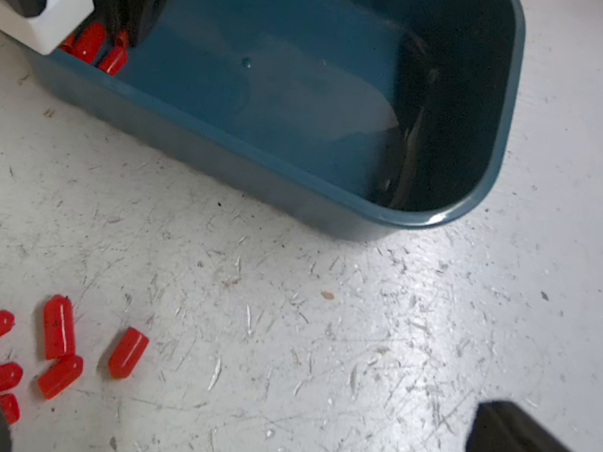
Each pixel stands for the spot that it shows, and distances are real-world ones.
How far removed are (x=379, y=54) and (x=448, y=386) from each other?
0.17m

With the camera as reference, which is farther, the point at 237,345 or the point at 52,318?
the point at 237,345

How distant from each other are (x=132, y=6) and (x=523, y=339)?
24.7 centimetres

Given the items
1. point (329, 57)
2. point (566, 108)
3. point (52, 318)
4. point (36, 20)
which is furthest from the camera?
point (566, 108)

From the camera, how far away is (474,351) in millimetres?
261

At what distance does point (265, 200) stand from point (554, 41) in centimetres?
23.3

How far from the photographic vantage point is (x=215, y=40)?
0.888 ft

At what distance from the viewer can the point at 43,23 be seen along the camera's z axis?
0.15m

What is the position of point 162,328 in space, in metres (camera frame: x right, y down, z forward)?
(-0.063, 0.042, 0.224)

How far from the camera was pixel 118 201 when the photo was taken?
9.18 inches

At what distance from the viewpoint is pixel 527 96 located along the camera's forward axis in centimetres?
31.9

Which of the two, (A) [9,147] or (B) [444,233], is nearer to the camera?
(A) [9,147]

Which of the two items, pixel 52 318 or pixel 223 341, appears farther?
pixel 223 341

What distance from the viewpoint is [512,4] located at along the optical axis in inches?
9.56

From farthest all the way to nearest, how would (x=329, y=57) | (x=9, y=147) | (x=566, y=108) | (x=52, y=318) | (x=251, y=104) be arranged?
1. (x=566, y=108)
2. (x=329, y=57)
3. (x=251, y=104)
4. (x=9, y=147)
5. (x=52, y=318)

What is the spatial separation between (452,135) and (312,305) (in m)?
0.11

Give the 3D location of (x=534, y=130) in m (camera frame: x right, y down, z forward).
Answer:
(0.139, -0.056, 0.312)

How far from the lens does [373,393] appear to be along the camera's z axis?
0.24m

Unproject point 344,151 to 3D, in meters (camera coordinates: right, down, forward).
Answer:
(0.022, -0.039, 0.273)

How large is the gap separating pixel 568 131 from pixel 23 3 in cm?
30.7

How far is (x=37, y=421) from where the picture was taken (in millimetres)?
202

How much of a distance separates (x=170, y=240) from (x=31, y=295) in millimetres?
64

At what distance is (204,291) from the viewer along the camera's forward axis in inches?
9.18
